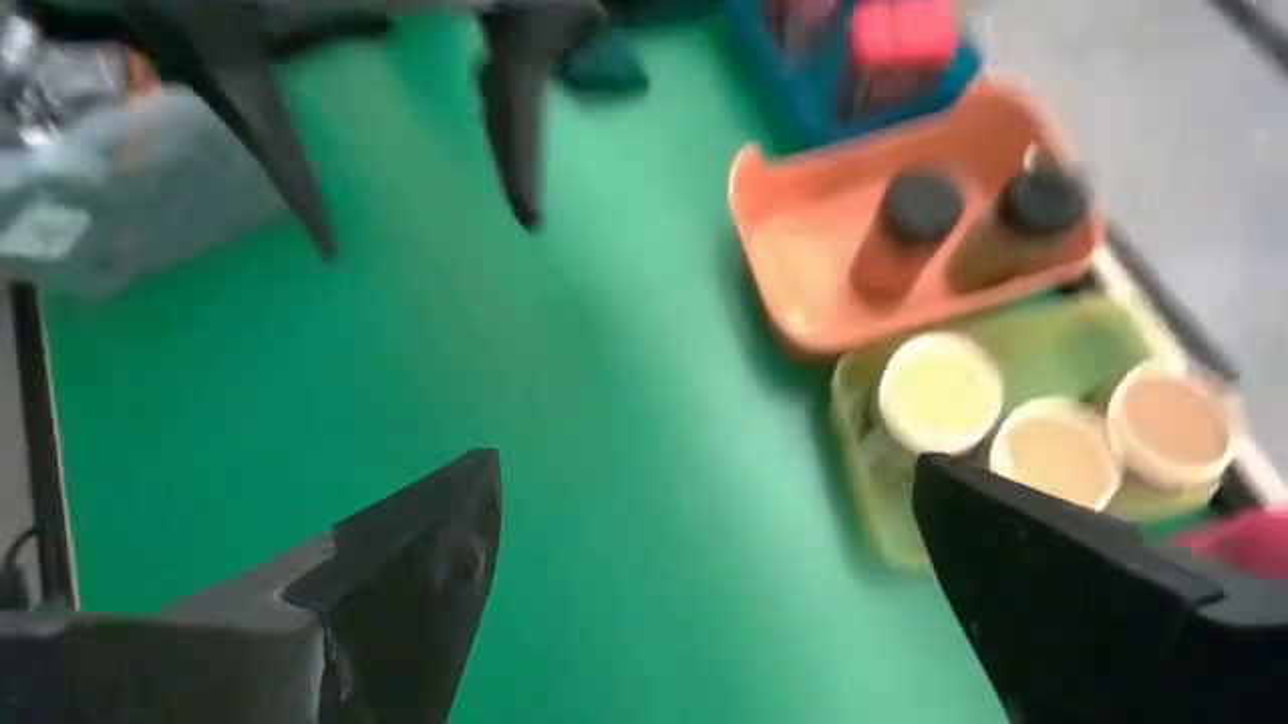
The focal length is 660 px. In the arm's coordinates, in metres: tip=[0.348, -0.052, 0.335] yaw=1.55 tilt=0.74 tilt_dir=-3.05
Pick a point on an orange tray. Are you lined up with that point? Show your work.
Orange tray: pixel (801, 200)
Going straight down, the gripper lands at: (724, 583)
Error right in the picture ~ 0.065 m
Error up in the picture ~ 0.265 m
Picture right, in the arm's axes = (cos(yaw), sin(yaw)) = (cos(1.55), sin(1.55)) = (0.021, 1.000)
Picture up, in the arm's axes = (-sin(yaw), cos(yaw)) = (-1.000, 0.021)
Move = error right * picture right + error up * picture up = 0.065 * (0.021, 1.000) + 0.265 * (-1.000, 0.021) = (-0.264, 0.071) m
Goal = tip + move = (0.348, -0.052) + (-0.264, 0.071) = (0.084, 0.019) m
Distance to move = sqrt((-0.264)**2 + 0.071**2) = 0.273 m
Lined up (within 0.02 m)? 0.273 >= 0.02, so no
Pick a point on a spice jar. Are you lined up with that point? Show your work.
Spice jar: pixel (918, 214)
Going straight down, the gripper lands at: (724, 583)
Error right in the picture ~ 0.117 m
Error up in the picture ~ 0.192 m
Picture right, in the arm's axes = (cos(yaw), sin(yaw)) = (cos(1.55), sin(1.55)) = (0.021, 1.000)
Picture up, in the arm's axes = (-sin(yaw), cos(yaw)) = (-1.000, 0.021)
Move = error right * picture right + error up * picture up = 0.117 * (0.021, 1.000) + 0.192 * (-1.000, 0.021) = (-0.190, 0.121) m
Goal = tip + move = (0.348, -0.052) + (-0.190, 0.121) = (0.158, 0.069) m
Distance to move = sqrt((-0.190)**2 + 0.121**2) = 0.225 m
Lined up (within 0.02 m)? 0.225 >= 0.02, so no
